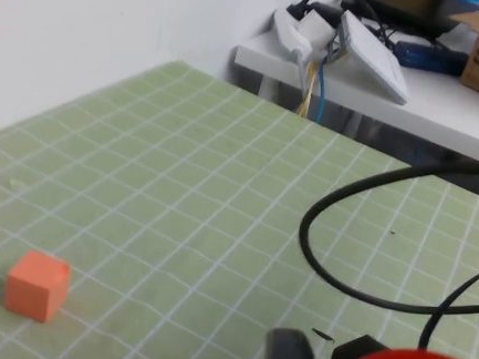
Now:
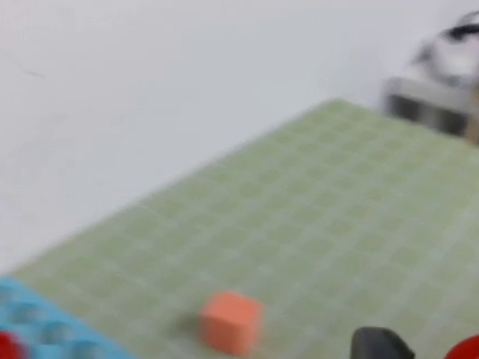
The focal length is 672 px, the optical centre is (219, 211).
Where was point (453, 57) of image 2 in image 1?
[292, 31]
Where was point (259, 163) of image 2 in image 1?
[89, 120]
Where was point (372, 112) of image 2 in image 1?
[212, 78]
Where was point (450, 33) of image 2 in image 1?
[294, 9]
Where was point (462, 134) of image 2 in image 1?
[296, 108]
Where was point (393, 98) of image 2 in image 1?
[235, 66]
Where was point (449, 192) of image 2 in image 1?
[279, 162]
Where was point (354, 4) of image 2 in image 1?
out of view
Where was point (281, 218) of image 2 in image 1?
[107, 179]
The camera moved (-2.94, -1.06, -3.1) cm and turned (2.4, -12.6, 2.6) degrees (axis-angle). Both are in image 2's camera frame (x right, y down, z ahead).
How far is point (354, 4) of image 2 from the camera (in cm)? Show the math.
Same point in image 1: out of view, so can't triangulate
Estimated depth ≈ 93.1 cm
